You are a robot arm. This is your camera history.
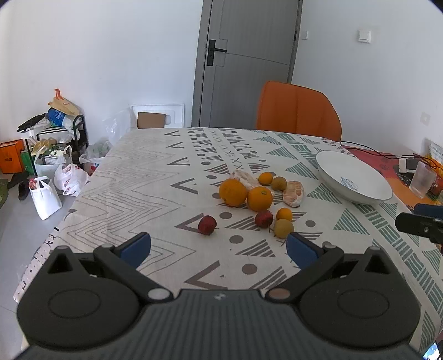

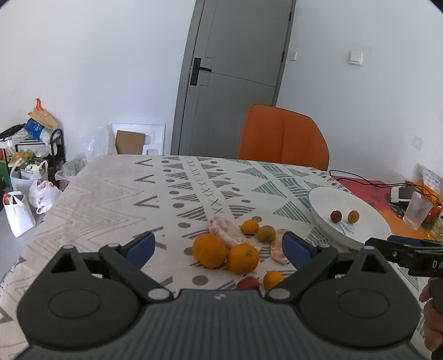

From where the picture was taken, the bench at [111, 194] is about 0.33m away.
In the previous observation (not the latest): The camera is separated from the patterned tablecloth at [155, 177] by 0.35m.
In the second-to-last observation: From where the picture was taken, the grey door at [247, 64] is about 1.54m away.
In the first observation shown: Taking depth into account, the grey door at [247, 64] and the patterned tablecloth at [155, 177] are 1.60m apart.
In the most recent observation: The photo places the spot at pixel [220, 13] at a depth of 1.24m.
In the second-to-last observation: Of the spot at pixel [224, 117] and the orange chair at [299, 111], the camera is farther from the spot at pixel [224, 117].
